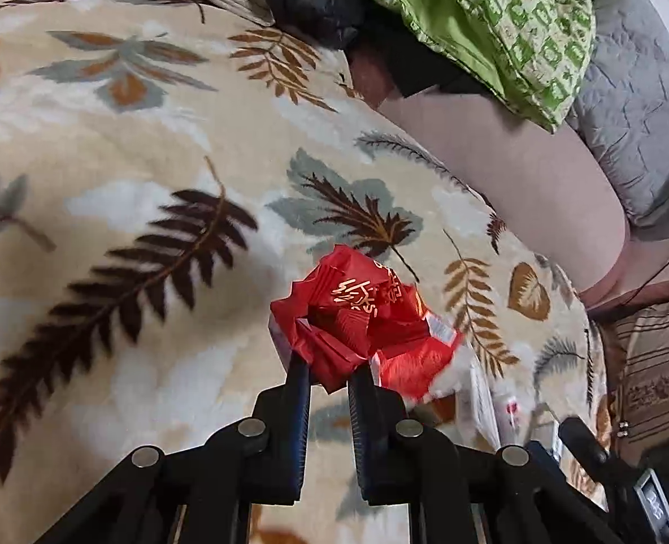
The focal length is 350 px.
please estimate depth for the crumpled red wrapper at (x=362, y=319)
I need it in inches. Format: JSON
=> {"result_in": 5.1}
the camera and the leaf-print blanket at (x=79, y=152) less than 5 inches apart? Format: JSON
=> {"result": false}
closer to camera: the spot at pixel (x=456, y=273) or the spot at pixel (x=392, y=115)? Format: JSON
=> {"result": "spot at pixel (x=456, y=273)"}
depth of the spot at pixel (x=549, y=402)
I need it in inches. Format: JSON
=> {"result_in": 15.5}
